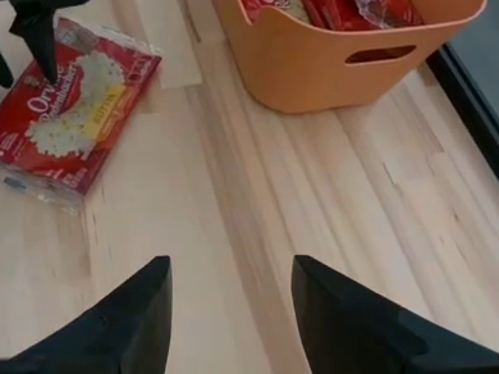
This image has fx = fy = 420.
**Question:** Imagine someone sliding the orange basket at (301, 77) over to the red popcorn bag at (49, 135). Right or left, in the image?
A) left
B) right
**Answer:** A

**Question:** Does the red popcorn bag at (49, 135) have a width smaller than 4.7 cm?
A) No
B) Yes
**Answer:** A

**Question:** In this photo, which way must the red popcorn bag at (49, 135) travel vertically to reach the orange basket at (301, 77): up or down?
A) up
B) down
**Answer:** A

